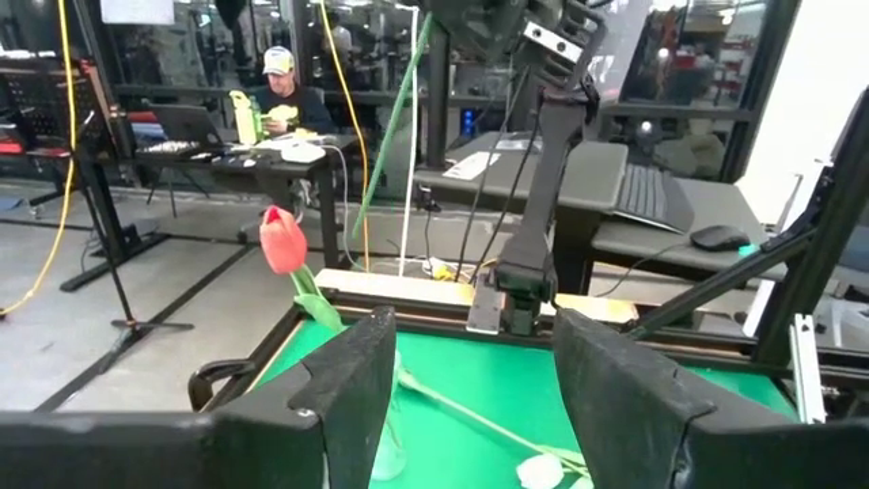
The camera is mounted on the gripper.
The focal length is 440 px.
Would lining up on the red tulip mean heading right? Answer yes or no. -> no
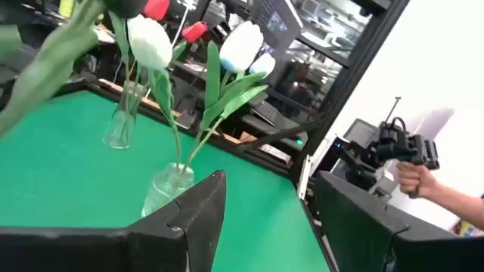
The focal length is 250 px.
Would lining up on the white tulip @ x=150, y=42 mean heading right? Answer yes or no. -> no
